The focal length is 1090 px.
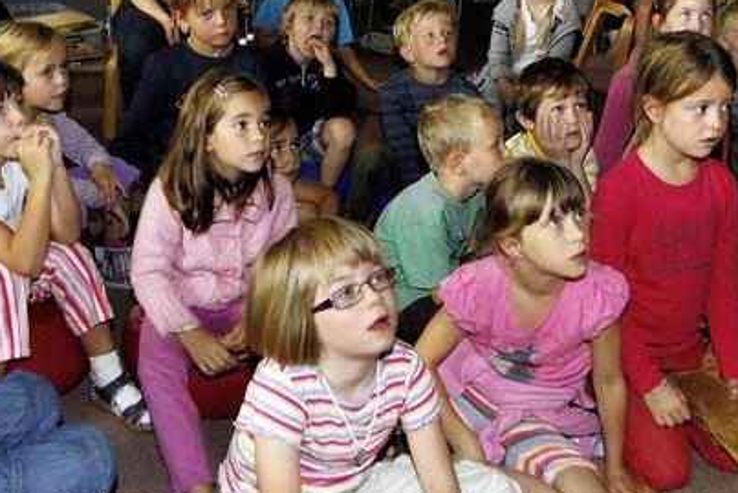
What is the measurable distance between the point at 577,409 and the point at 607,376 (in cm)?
17

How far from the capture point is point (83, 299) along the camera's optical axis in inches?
99.7

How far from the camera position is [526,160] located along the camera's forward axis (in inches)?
88.0

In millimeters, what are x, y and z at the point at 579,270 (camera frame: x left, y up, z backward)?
(-411, -46, -2146)

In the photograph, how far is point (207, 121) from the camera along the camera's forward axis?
245 centimetres

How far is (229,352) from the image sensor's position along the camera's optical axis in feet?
7.84

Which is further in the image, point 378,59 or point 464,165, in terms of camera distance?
point 378,59

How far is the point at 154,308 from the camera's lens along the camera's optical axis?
240 centimetres

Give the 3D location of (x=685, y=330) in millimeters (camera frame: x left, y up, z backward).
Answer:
(-747, -198, -2607)

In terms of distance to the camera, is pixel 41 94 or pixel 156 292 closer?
pixel 156 292

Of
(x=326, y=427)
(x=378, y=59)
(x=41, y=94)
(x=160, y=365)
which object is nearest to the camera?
(x=326, y=427)

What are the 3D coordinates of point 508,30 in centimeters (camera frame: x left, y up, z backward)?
(-53, 83, -415)

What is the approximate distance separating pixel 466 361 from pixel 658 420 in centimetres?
44

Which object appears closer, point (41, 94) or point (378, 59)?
point (41, 94)

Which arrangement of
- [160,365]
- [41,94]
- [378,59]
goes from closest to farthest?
[160,365] < [41,94] < [378,59]

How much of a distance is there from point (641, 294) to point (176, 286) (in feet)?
3.51

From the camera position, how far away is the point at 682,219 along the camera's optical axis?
97.6 inches

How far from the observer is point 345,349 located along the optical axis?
1.77m

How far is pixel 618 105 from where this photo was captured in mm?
3321

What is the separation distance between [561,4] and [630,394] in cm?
208

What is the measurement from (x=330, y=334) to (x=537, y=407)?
0.78 m

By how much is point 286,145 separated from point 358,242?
135cm

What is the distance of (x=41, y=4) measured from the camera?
5905 millimetres
